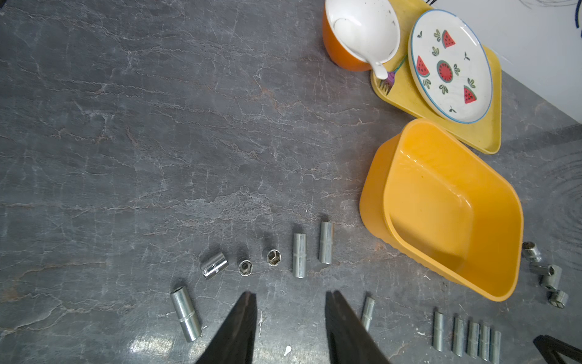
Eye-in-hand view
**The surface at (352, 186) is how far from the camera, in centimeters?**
Roughly 29.8 centimeters

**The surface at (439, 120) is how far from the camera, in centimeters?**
Roughly 36.7 centimeters

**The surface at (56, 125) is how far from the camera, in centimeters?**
Roughly 20.0 centimeters

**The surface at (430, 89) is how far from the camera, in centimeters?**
Roughly 36.6 centimeters

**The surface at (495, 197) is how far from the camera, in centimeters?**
Roughly 32.6 centimeters

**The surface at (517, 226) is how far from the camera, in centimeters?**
Roughly 30.4 centimeters

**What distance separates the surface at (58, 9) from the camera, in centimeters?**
Roughly 21.4 centimeters

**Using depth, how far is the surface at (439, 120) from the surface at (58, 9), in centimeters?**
Roughly 53.3 centimeters

